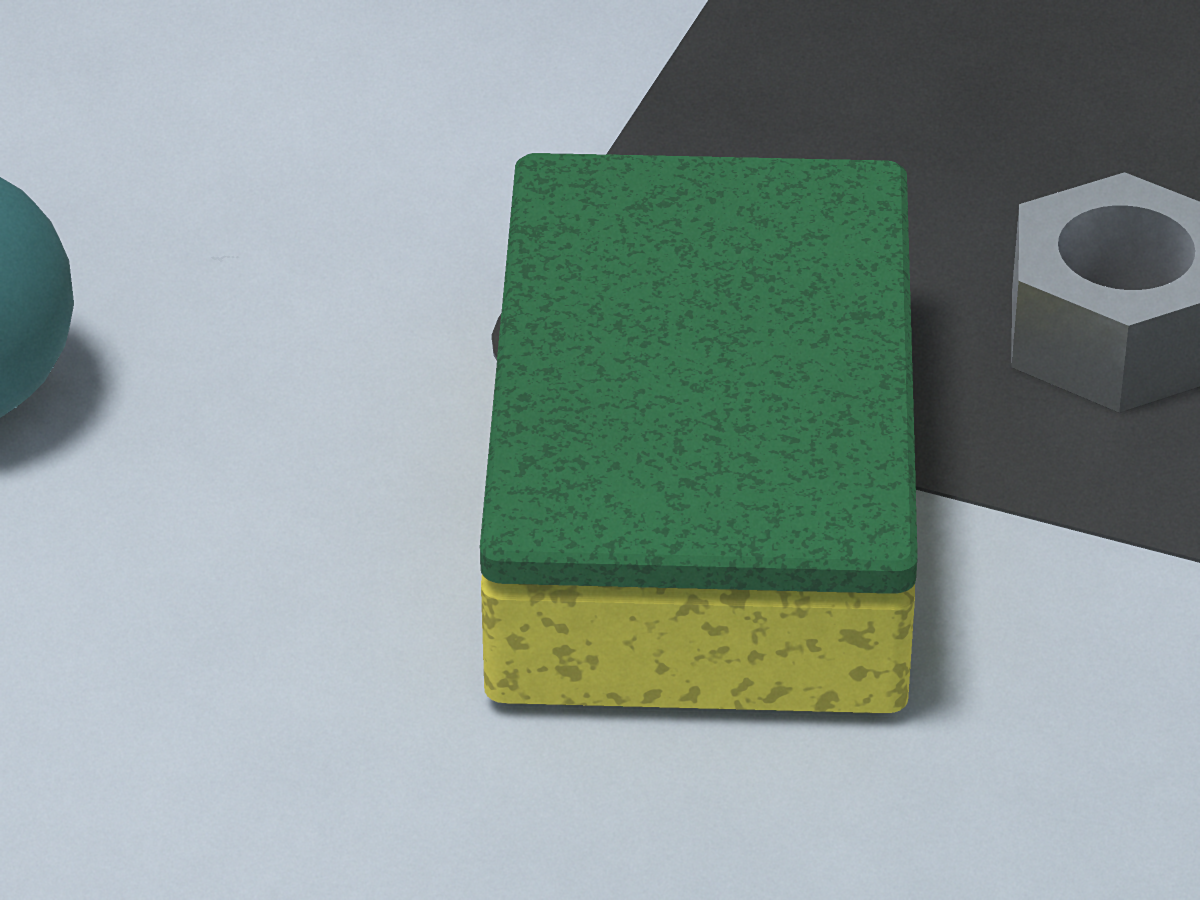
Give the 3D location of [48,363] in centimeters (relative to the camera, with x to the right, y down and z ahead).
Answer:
(-8.0, -1.3, 58.6)

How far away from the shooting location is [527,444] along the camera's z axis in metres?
0.549

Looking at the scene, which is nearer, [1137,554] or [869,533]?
[869,533]

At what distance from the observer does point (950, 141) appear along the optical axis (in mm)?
649

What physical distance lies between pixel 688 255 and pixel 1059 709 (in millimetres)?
86

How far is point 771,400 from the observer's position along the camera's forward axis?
0.555 metres

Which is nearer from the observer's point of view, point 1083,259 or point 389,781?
point 389,781

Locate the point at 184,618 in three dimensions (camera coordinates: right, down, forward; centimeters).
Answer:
(-5.9, 2.4, 56.7)

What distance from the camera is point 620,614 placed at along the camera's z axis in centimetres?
53.8

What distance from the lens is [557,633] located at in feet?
1.774

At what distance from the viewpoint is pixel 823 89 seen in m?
0.660

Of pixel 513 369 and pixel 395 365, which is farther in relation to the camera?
pixel 395 365

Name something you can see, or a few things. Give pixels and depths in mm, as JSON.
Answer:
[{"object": "sponge", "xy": [702, 437], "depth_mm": 550}]

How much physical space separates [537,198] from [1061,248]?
0.081 meters

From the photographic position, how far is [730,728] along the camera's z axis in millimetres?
550

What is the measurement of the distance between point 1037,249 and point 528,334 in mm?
84

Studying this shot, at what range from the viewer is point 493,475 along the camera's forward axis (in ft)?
1.784

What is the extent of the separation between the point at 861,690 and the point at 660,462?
41 millimetres
